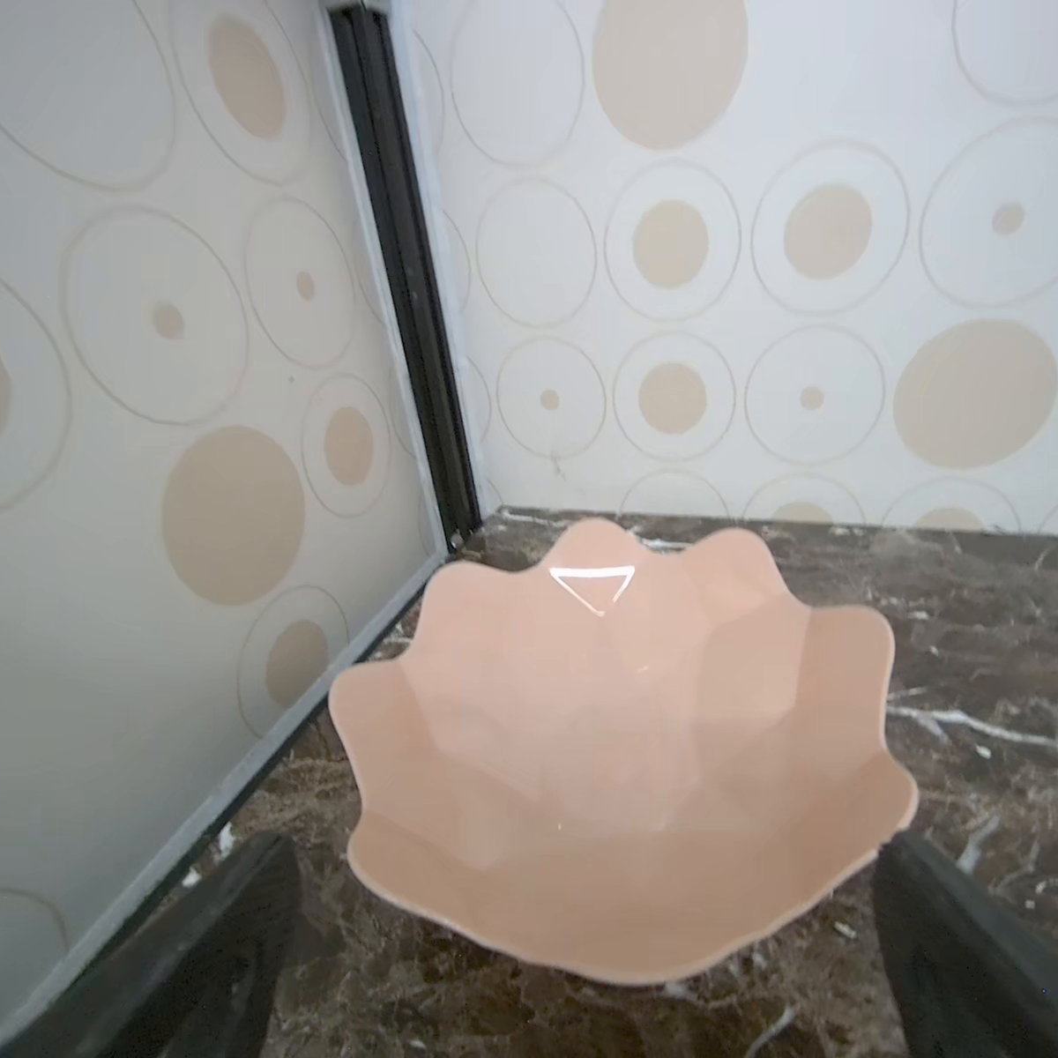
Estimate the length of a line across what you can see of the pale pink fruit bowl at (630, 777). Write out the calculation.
Actual span ≈ 22.0 cm
Edges: (360, 792), (883, 709)
Span in the image = sqrt((883 - 360)^2 + (792 - 709)^2) = 530 px
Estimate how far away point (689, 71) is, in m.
0.41
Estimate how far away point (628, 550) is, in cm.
38.8
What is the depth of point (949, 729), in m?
0.31
